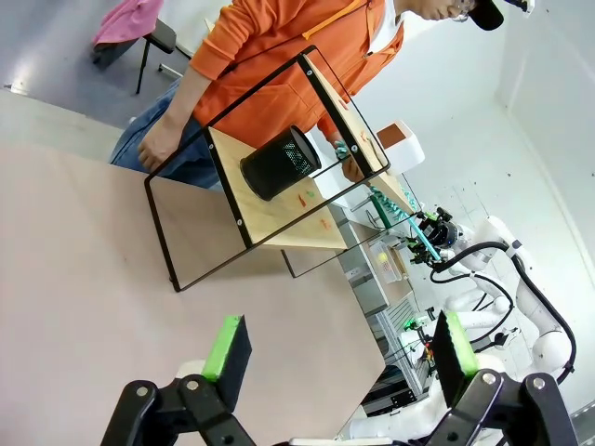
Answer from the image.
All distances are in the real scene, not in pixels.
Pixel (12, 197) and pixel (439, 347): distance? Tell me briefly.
Measured point to point, pixel (12, 197) and pixel (439, 347) are 0.450m apart.
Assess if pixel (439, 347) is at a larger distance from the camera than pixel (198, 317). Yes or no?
no
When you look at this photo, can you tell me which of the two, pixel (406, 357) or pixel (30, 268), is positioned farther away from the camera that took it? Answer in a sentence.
Checking pixel (406, 357) against pixel (30, 268), the farther from the camera turns out to be pixel (406, 357).
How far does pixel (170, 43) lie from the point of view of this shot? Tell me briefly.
The estimated depth of pixel (170, 43) from the camera is 1.407m.
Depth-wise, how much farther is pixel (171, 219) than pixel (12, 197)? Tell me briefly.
Relative to pixel (12, 197), pixel (171, 219) is further back by 0.272m.
